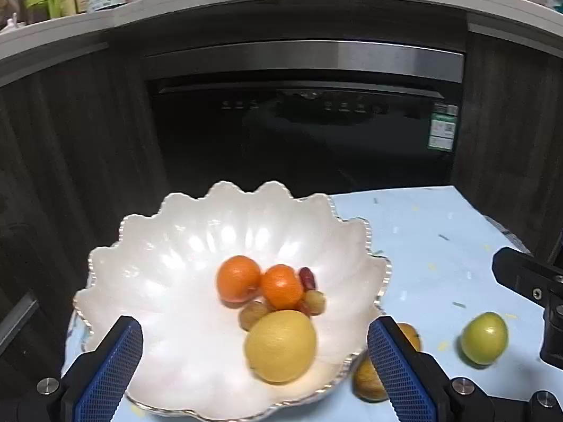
Input: Check whether the width of the yellow lemon @ (280, 344) is under 89 mm. Answer yes or no.
Output: Yes.
Input: Can you measure the yellow lemon @ (280, 344) to the white scalloped bowl @ (157, 274)?
Output: From the yellow lemon @ (280, 344) to the white scalloped bowl @ (157, 274) it is 176 mm.
Input: Estimate the camera's range to the yellow lemon @ (280, 344).
Output: The scene depth at the yellow lemon @ (280, 344) is 229 mm.
